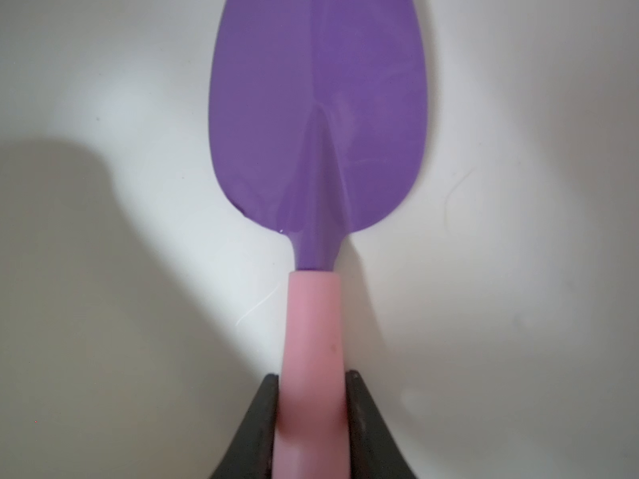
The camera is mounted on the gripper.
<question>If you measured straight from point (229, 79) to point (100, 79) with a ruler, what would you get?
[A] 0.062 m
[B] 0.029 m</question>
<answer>A</answer>
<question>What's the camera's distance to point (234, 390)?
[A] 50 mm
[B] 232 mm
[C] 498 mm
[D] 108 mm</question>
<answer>D</answer>
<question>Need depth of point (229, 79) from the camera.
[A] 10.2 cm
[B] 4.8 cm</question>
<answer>A</answer>
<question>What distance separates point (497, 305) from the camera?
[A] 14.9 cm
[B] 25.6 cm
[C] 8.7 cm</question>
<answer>C</answer>
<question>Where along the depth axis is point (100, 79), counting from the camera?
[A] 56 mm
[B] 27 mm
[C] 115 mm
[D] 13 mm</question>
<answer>C</answer>
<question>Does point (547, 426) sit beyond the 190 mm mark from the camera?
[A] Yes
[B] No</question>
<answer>B</answer>
